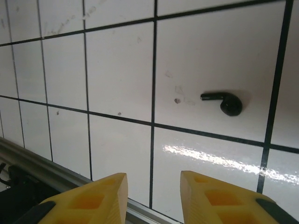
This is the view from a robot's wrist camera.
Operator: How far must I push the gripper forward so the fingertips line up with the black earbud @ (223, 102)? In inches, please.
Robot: ~2.6 in
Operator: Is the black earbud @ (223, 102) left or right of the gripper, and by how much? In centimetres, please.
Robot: right by 5.6 cm
